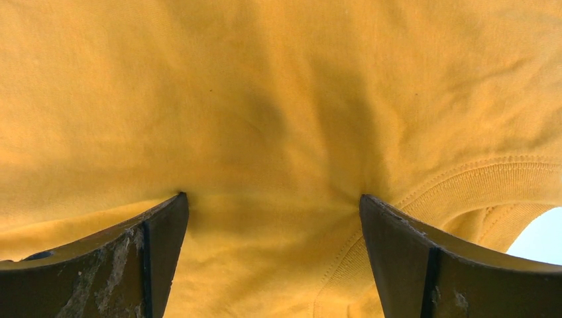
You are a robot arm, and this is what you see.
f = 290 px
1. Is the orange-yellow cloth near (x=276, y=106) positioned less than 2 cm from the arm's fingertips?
No.
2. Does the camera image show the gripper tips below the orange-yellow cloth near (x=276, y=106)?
Yes.
